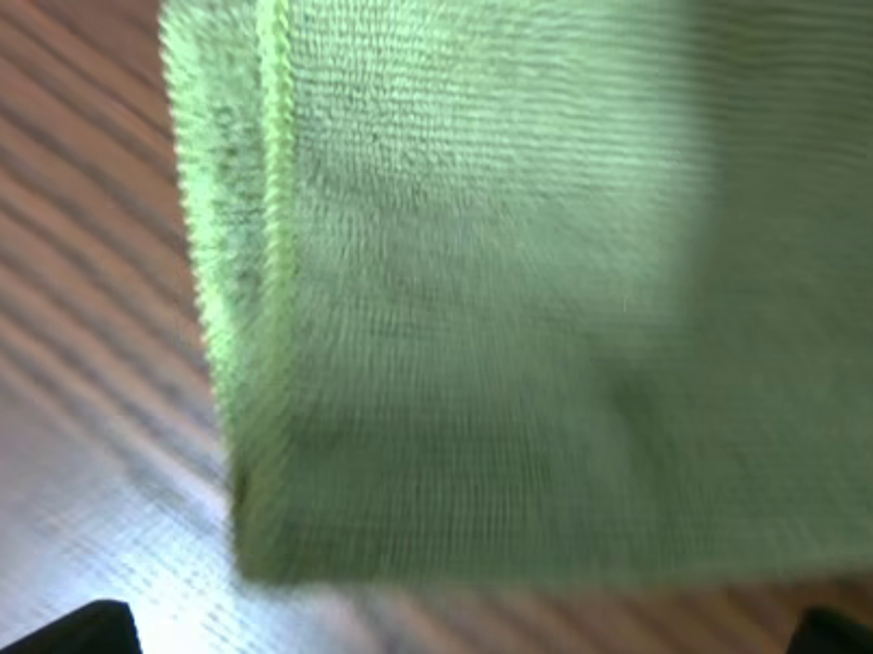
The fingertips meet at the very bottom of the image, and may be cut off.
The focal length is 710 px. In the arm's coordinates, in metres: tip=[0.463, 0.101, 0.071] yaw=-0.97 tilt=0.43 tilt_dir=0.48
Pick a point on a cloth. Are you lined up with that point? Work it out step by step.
Cloth: at (663, 269)
Where the gripper would land: (433, 517)
Offset right in the image ≈ 0.053 m
Offset up in the image ≈ 0.061 m
Image right, in the arm's axes = (cos(yaw), sin(yaw)) = (cos(-0.97), sin(-0.97)) = (0.565, -0.825)
Image up, in the arm's axes = (-sin(yaw), cos(yaw)) = (0.825, 0.565)
Move = offset right × image right + offset up × image up = 0.053 × (0.565, -0.825) + 0.061 × (0.825, 0.565) = (0.080, -0.009) m
New position = tip + move = (0.463, 0.101) + (0.080, -0.009) = (0.543, 0.092) m
Length of the move = √(0.080² + (-0.009)²) = 0.081 m
Lined up (within 0.02 m)? 0.081 ≥ 0.02, so no
